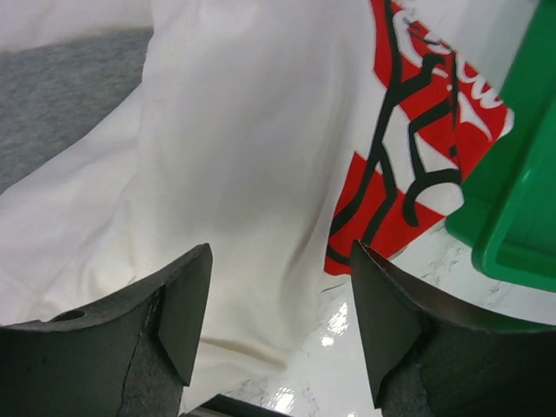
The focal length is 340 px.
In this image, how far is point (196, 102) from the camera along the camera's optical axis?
0.545ft

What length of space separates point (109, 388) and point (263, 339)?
0.560ft

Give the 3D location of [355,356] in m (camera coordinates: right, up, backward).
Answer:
(0.067, -0.134, -0.309)

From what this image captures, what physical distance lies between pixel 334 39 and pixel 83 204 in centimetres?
15.7

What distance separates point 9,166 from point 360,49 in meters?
0.195

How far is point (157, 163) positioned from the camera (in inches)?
6.62

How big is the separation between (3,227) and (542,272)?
35.8 centimetres

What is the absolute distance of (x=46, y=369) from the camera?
0.051 m

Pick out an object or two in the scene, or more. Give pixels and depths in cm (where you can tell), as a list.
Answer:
- grey cloth (61, 87): 19.2 cm
- white t-shirt (234, 148): 16.4 cm
- green tray (521, 199)
- shirt (278, 291): 18.8 cm

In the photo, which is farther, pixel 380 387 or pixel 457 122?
pixel 457 122

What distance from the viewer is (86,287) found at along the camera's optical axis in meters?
0.172

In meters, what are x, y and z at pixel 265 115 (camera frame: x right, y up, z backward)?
(-0.008, 0.044, -0.161)

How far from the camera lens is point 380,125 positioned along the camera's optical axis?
15.4cm

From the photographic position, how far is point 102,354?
61 mm

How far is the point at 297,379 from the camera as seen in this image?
30.2 centimetres

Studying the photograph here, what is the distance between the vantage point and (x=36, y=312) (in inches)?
6.95

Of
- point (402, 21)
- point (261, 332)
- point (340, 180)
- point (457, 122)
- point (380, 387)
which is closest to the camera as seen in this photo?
point (380, 387)

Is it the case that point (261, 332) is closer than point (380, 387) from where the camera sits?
No
